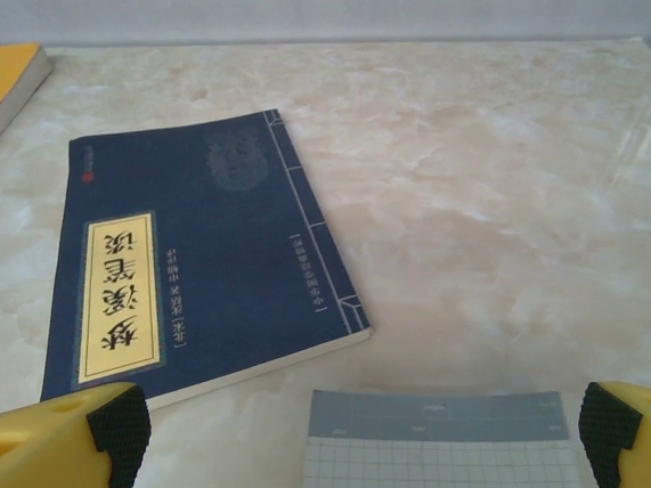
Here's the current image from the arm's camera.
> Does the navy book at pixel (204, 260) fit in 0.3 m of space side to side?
Yes.
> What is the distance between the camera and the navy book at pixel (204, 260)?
0.219 m.
